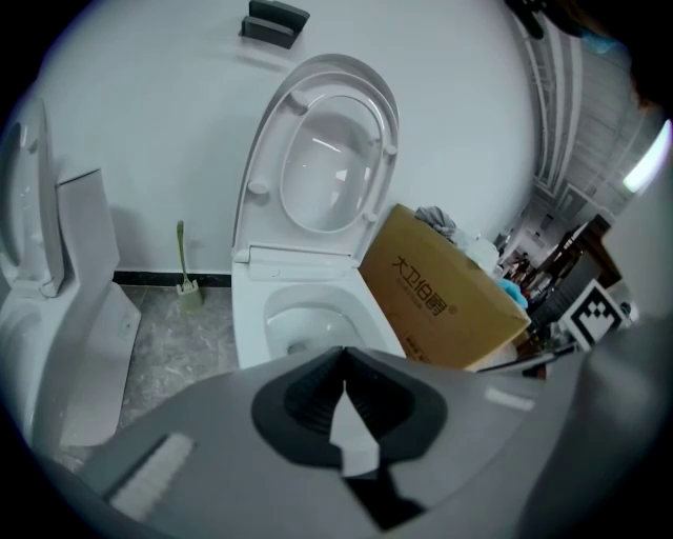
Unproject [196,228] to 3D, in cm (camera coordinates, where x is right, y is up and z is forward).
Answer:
(-56.8, 15.8, 48.3)

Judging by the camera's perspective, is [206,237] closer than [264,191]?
No

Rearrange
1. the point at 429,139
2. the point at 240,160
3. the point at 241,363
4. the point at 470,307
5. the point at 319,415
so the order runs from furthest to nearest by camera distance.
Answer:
1. the point at 429,139
2. the point at 470,307
3. the point at 240,160
4. the point at 241,363
5. the point at 319,415

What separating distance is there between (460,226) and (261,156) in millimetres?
1584

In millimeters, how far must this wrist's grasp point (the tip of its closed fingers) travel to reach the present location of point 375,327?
296

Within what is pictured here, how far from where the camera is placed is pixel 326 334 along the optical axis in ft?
1.70

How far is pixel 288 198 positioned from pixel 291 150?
0.372 ft

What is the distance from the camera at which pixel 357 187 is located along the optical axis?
414 millimetres

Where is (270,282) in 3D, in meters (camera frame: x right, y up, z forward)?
(-0.165, -0.031, 0.352)

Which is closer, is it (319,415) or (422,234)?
(319,415)

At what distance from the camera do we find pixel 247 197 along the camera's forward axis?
0.28 m

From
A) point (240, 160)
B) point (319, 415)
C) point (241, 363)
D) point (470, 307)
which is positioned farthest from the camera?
point (470, 307)

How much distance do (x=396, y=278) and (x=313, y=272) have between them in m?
0.52

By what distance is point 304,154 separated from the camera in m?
0.32

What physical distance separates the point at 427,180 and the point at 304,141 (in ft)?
2.52

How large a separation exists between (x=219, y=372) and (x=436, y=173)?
1.42m

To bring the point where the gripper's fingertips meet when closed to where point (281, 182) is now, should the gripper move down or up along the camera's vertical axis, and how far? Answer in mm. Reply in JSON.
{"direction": "up", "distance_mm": 230}

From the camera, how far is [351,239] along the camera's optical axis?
0.48m

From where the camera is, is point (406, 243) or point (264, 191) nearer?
point (264, 191)

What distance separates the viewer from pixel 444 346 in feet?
1.85

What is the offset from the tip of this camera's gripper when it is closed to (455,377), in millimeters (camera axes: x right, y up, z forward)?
(41, 7, -59)

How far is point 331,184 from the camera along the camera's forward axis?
1.307ft

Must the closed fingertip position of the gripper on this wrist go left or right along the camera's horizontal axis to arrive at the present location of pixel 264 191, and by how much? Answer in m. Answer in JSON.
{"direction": "left", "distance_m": 0.161}

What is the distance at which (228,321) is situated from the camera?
1.991 ft

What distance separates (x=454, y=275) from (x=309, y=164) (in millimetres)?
630

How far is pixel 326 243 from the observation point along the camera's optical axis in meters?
0.44

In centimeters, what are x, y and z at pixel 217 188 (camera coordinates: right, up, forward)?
(-43.5, 28.2, 43.7)
